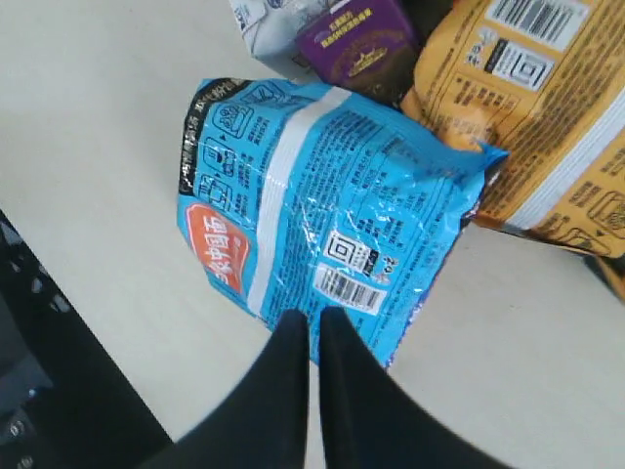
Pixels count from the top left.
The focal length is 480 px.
> How far off is the point at 377,197 from whoever took this picture?
Approximately 7.6 in.
> Please determine whether the point at 62,434 is closer to the camera than the point at 370,108.
No.
> How far away from the viewer does the point at 378,103 sit?
Approximately 9.1 in.
> Is the point at 546,175 nearer the camera than the point at 234,216 is?
Yes.
> What's the depth of the point at 443,141 in this frame?
Approximately 8.5 in.
